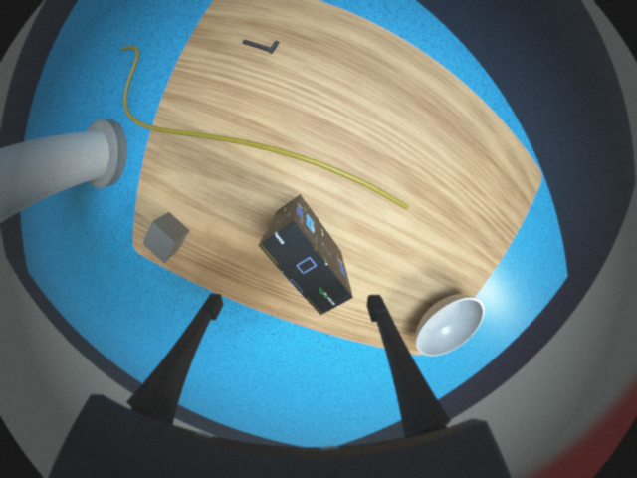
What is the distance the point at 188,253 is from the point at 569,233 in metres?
2.960

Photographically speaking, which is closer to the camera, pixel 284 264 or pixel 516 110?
pixel 284 264

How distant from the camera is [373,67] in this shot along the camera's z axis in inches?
6.86

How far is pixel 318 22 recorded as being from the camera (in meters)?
0.153

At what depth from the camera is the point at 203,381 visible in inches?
14.35

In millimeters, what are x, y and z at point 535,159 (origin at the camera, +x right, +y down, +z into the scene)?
(316, -115, 206)

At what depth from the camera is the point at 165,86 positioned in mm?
169

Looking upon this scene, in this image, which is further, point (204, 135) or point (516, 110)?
point (516, 110)

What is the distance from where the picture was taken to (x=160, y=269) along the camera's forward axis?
0.256 m

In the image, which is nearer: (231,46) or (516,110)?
(231,46)

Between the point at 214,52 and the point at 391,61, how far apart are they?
182 mm

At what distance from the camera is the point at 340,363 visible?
334 millimetres

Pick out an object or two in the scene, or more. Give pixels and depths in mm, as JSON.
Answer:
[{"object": "bowl", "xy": [449, 324], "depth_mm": 305}, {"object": "block", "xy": [165, 236], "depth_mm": 200}, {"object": "hex key", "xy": [261, 46], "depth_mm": 159}, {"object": "box", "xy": [307, 256], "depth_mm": 156}]

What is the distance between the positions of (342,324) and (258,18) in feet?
1.264

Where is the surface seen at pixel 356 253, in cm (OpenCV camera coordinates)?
(4.3, 1.6, 25.3)

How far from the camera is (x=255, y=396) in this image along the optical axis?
0.381 m

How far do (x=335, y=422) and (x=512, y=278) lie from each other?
0.521 metres

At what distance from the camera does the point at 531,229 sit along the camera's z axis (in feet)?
0.816
